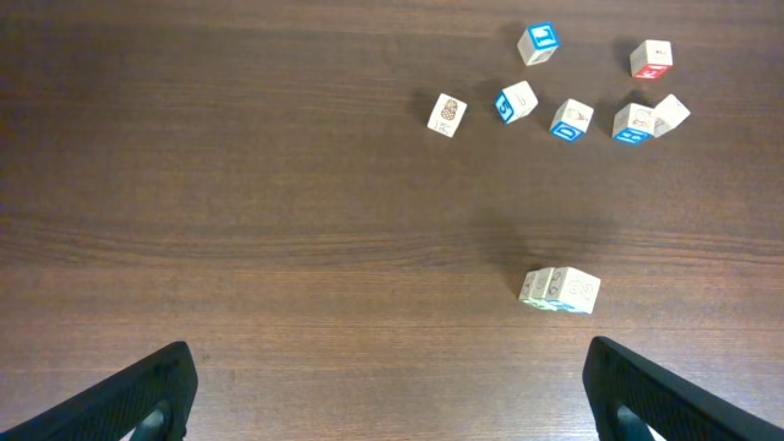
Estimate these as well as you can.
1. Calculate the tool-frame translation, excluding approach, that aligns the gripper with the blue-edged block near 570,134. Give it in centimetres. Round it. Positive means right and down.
[20, 4]
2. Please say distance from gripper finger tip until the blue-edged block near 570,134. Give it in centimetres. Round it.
42
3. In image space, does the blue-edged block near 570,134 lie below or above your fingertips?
above
